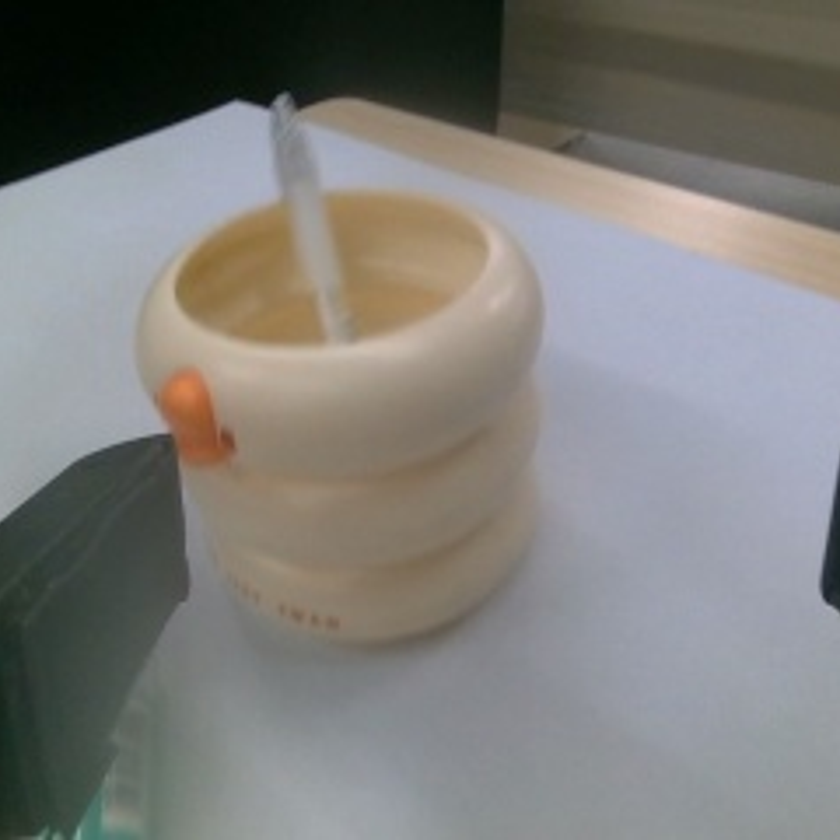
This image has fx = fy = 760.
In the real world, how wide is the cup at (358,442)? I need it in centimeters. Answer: 9.3
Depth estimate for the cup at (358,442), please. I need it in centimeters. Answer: 16.4
